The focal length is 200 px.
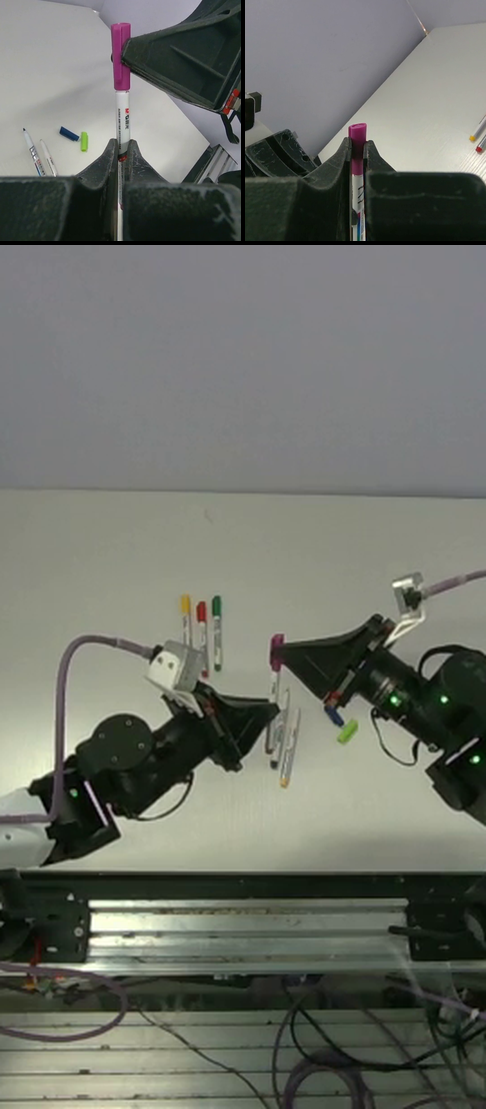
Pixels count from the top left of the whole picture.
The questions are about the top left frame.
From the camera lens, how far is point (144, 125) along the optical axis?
1.777 feet

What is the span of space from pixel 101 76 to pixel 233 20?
463 mm

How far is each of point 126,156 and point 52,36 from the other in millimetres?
558

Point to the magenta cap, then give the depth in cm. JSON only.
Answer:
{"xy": [118, 57], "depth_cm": 12.5}

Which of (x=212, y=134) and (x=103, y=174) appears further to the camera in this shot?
(x=212, y=134)

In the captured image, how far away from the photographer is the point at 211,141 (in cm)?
69.6

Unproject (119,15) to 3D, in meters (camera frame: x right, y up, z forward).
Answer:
(-0.004, 0.417, 0.778)

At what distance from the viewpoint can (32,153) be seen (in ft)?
1.123

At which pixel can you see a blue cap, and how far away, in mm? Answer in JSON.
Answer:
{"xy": [69, 134], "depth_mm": 397}

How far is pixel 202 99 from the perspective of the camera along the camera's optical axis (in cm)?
14.1

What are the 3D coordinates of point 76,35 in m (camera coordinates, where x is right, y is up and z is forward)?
(-0.139, 0.266, 0.627)

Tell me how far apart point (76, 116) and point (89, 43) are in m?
0.307

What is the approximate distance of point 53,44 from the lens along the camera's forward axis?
550 millimetres

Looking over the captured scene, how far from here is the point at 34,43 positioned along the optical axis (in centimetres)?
51.3

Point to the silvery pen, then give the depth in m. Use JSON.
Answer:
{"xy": [122, 120], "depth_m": 0.135}

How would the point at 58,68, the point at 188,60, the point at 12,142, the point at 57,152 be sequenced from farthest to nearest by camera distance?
1. the point at 58,68
2. the point at 57,152
3. the point at 12,142
4. the point at 188,60

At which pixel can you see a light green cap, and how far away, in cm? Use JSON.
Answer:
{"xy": [84, 141], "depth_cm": 40.5}

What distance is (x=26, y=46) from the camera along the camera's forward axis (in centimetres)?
49.2

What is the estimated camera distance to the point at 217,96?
0.467 feet

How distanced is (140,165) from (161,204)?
6.4cm

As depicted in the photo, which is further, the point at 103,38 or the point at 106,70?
the point at 103,38
